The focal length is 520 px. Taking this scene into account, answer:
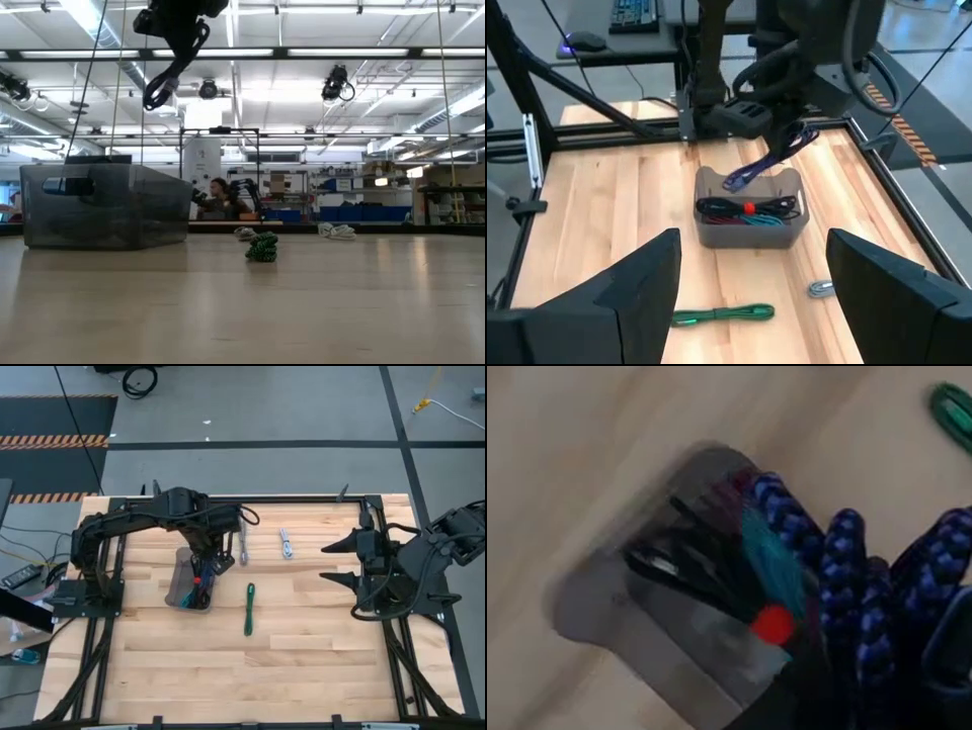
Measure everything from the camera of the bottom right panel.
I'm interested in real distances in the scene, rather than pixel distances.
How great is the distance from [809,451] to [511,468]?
197 millimetres

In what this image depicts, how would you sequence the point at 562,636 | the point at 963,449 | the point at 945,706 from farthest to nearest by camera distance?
the point at 562,636 > the point at 963,449 > the point at 945,706

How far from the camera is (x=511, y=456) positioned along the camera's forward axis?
36.9 centimetres

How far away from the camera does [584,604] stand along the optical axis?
37.8 centimetres

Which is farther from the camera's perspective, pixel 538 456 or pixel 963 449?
pixel 538 456

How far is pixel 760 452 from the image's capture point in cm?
34.2

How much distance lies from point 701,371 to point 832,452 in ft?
0.322

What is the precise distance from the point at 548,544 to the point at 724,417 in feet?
0.480

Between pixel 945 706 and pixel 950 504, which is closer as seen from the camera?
pixel 945 706

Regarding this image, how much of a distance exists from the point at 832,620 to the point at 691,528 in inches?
9.27

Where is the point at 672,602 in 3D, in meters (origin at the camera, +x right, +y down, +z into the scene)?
(-0.037, 0.038, 0.368)

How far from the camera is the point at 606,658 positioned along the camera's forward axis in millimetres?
382

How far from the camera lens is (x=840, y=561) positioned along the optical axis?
8.3 centimetres

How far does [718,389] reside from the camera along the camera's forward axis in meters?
0.340

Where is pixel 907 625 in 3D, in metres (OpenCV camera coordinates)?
(0.028, 0.012, 0.077)

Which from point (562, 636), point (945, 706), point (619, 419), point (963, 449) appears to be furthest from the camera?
point (562, 636)

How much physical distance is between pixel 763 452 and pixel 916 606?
274mm

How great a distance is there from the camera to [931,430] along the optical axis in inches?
12.66

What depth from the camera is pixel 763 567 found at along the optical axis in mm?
297

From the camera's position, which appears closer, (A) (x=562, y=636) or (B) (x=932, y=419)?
(B) (x=932, y=419)

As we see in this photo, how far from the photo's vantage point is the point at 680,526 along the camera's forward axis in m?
0.316

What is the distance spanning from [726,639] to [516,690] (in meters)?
0.156

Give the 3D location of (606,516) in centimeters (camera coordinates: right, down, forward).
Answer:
(-8.0, -2.1, 36.5)
